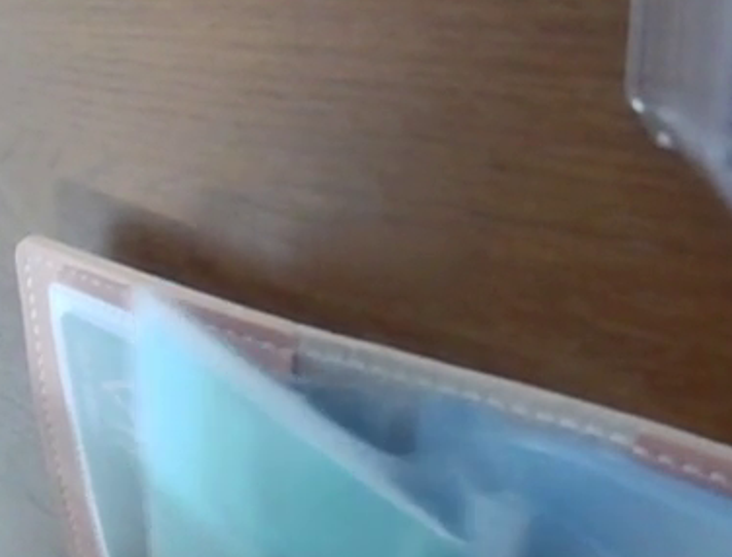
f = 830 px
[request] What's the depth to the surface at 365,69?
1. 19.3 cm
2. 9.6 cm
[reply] 2. 9.6 cm
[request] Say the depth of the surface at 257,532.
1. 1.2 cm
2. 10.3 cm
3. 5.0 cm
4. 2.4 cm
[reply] 2. 10.3 cm
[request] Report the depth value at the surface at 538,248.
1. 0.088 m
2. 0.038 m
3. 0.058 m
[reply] 1. 0.088 m
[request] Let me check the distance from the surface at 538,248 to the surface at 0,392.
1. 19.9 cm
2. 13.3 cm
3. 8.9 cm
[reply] 2. 13.3 cm
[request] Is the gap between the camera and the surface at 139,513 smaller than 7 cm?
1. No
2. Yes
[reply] 1. No
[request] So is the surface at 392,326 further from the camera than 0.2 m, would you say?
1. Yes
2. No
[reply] 2. No
